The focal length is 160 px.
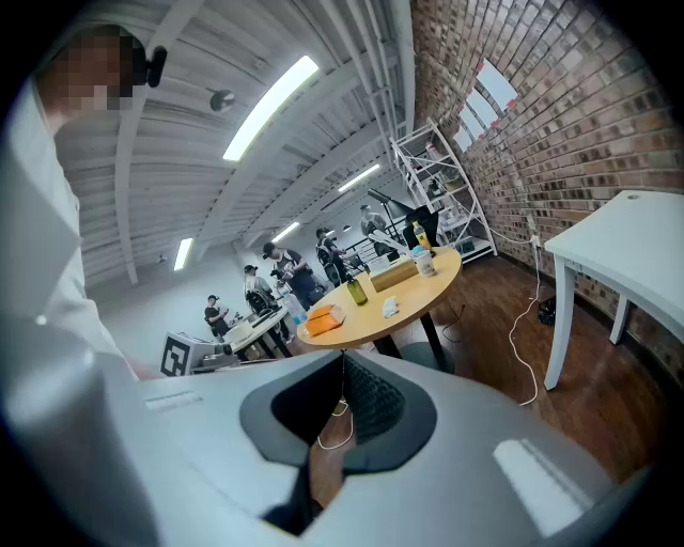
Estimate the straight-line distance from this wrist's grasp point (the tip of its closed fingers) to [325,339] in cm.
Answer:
54.2

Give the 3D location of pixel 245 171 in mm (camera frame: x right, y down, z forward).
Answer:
(-1644, -1705, 2228)

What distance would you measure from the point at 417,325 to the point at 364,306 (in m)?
1.138

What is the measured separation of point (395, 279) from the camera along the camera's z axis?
770 mm

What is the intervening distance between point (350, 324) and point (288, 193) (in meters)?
4.252

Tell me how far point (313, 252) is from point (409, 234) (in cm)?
370.6

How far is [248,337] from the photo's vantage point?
134.1 cm

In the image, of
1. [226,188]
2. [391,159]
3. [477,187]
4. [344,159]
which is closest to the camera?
[477,187]

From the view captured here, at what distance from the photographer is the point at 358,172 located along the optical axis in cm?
421.5

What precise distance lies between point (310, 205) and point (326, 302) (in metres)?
4.599

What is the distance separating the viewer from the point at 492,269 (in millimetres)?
1561

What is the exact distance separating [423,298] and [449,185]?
208.3cm

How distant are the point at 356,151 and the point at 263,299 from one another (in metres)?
3.529

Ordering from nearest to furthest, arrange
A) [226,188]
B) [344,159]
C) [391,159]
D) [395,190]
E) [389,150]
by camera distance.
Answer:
[226,188], [344,159], [389,150], [391,159], [395,190]

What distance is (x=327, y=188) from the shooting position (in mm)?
4565

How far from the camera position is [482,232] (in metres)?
1.878

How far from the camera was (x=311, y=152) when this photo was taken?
9.892 ft

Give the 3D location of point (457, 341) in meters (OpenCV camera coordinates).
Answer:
(0.918, 0.552, 1.068)

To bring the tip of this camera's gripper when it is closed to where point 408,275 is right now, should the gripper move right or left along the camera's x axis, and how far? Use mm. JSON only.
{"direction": "right", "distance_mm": 330}

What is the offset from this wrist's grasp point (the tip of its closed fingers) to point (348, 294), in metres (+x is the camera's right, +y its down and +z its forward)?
(0.048, 0.089, 0.915)

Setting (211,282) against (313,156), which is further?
(211,282)

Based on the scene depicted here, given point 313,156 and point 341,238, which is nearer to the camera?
point 313,156

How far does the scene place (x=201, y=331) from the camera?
3.274m

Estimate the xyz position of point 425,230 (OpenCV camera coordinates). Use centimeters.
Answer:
(101.3, -51.1, 180.5)

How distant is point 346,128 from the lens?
266.1 cm

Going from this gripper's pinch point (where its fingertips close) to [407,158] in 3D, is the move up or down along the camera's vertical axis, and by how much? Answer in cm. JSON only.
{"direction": "up", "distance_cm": 159.9}
